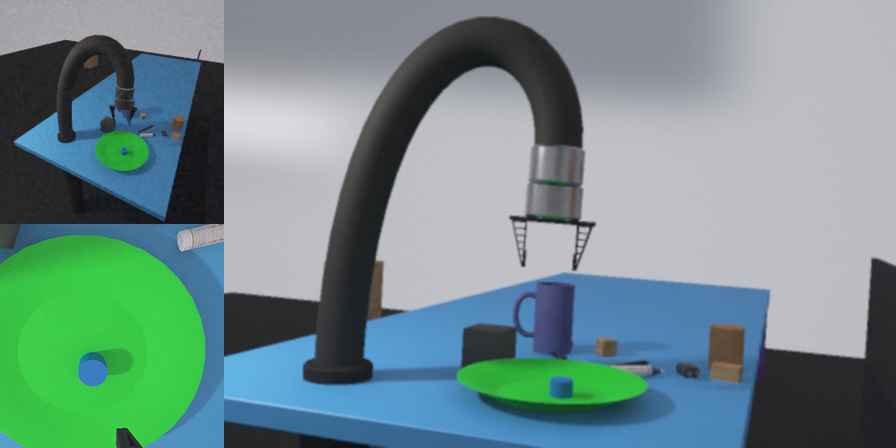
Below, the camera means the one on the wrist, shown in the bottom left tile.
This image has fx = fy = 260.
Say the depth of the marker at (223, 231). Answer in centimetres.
23 centimetres
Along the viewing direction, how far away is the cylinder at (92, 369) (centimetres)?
26 centimetres
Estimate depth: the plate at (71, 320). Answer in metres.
0.26 metres
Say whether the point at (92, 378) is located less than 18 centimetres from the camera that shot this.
No
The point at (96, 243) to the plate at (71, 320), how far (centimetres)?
8 centimetres
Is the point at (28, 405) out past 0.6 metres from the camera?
No
